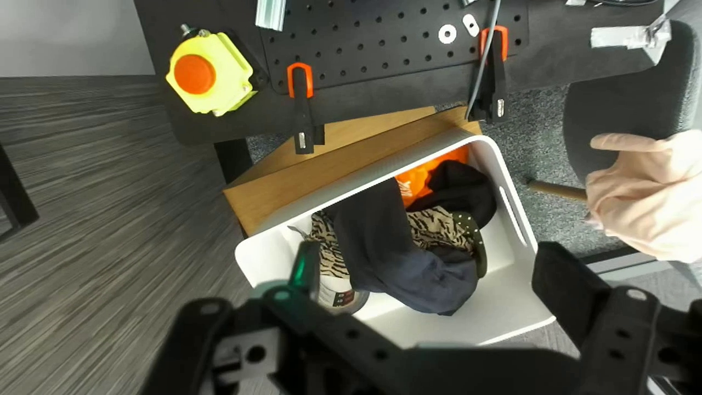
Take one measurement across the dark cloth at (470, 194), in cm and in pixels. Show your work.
Actual size: about 10.5 cm
Edges: (427, 185), (495, 200)
Size in the image = sqrt((495 - 427)^2 + (200 - 185)^2) = 70 px
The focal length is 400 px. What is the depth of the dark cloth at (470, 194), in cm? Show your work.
Depth = focal length * actual size / size in the image = 400 * 10.5 / 70 = 60.0 cm
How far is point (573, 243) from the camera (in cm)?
136.2
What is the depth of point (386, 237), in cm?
54.7
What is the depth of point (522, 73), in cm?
47.5
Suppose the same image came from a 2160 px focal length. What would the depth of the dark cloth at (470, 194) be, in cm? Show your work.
Depth = focal length * actual size / size in the image = 2160 * 10.5 / 70 = 324.0 cm
